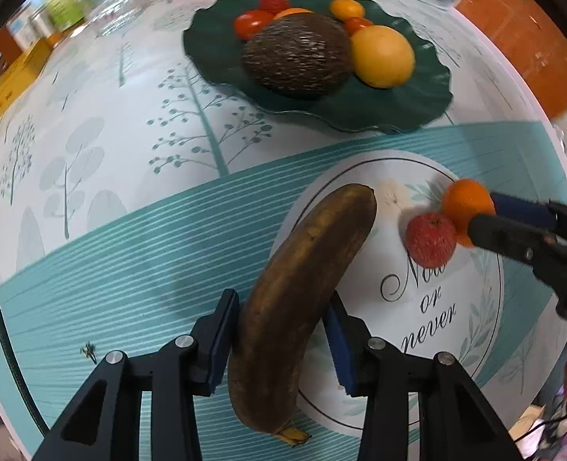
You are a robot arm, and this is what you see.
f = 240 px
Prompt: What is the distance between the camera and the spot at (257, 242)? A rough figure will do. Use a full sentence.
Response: From the lens, the spot at (257, 242) is about 134 mm away.

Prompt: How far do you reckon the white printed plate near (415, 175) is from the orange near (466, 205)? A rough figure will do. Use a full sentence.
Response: The direct distance between the white printed plate near (415, 175) and the orange near (466, 205) works out to 48 mm.

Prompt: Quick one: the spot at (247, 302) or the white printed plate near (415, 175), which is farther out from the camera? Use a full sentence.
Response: Comparing the spot at (247, 302) and the white printed plate near (415, 175), the more distant object is the white printed plate near (415, 175).

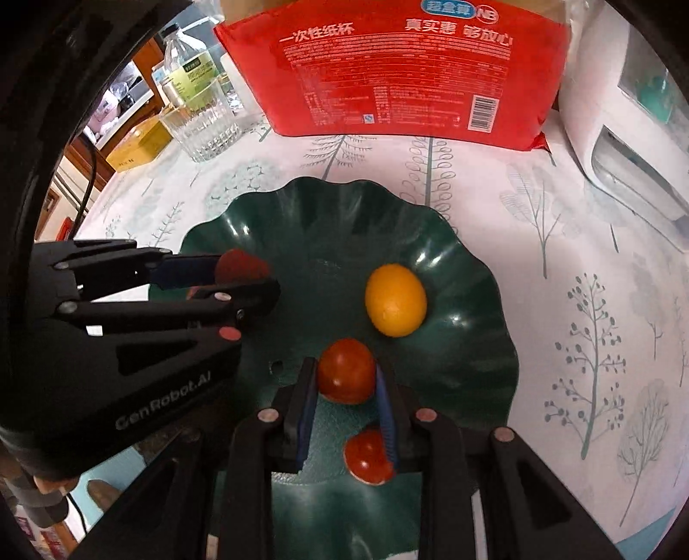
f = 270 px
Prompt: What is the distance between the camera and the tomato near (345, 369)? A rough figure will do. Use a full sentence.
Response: From the lens, the tomato near (345, 369) is about 109 mm away.

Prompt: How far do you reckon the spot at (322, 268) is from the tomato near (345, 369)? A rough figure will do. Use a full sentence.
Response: The direct distance between the spot at (322, 268) and the tomato near (345, 369) works out to 73 mm.

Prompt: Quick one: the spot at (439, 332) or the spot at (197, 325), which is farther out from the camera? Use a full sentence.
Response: Comparing the spot at (439, 332) and the spot at (197, 325), the more distant object is the spot at (439, 332).

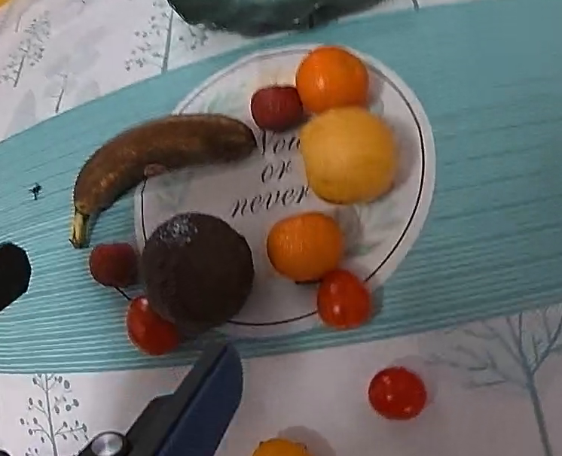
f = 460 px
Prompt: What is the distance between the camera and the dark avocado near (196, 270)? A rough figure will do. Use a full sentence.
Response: From the lens, the dark avocado near (196, 270) is about 227 mm away.

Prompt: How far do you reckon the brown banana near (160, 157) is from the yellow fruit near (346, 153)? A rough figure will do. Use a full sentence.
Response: The direct distance between the brown banana near (160, 157) and the yellow fruit near (346, 153) works out to 134 mm.

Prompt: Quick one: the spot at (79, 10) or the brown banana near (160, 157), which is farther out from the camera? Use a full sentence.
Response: Comparing the spot at (79, 10) and the brown banana near (160, 157), the more distant object is the spot at (79, 10).

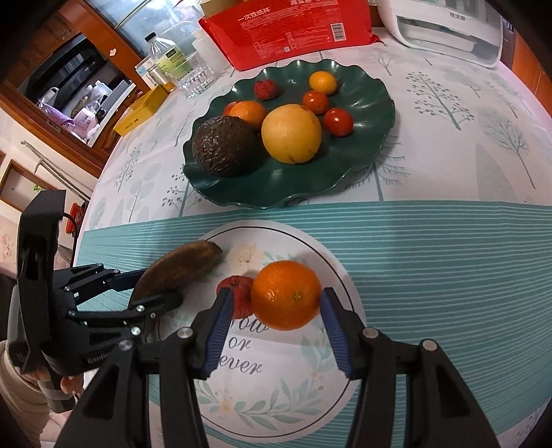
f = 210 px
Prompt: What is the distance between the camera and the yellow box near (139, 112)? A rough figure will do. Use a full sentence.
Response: From the lens, the yellow box near (139, 112) is about 398 mm away.

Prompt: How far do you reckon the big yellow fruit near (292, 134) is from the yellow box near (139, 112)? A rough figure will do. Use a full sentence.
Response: The direct distance between the big yellow fruit near (292, 134) and the yellow box near (139, 112) works out to 517 mm.

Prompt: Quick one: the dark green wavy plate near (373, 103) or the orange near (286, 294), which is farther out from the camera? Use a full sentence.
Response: Comparing the dark green wavy plate near (373, 103) and the orange near (286, 294), the more distant object is the dark green wavy plate.

